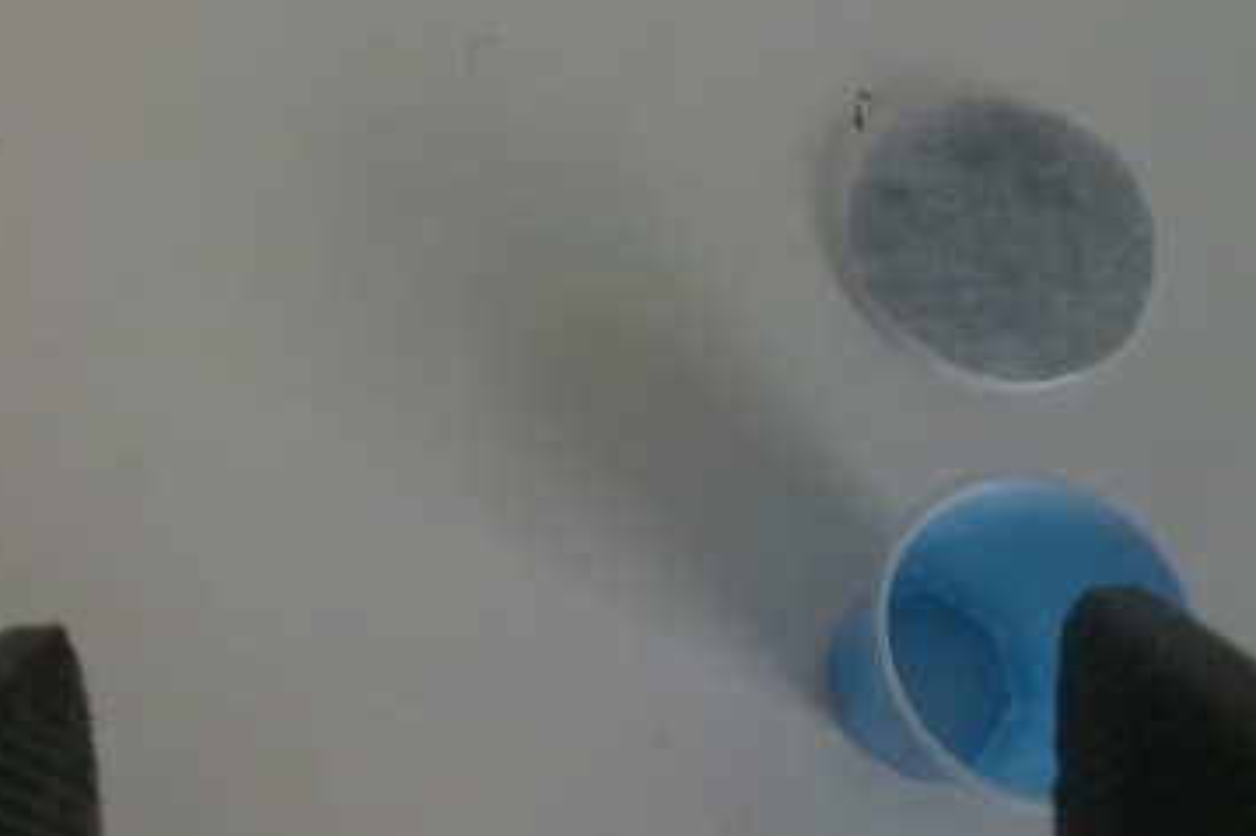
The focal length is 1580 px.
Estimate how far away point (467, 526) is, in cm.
41.3
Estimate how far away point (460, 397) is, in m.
0.43
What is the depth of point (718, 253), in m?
0.45
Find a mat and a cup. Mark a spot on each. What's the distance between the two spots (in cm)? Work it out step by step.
Mat: pixel (995, 239), depth: about 45.8 cm
Cup: pixel (1009, 683), depth: about 40.3 cm
Gap in the image plane: about 11.6 cm
Depth gap = 45.8 - 40.3 = 5.5 cm
Straight-line distance = sqrt(gap in the image plane^2 + depth gap^2) = sqrt(11.6^2 + 5.5^2) = 12.8 cm
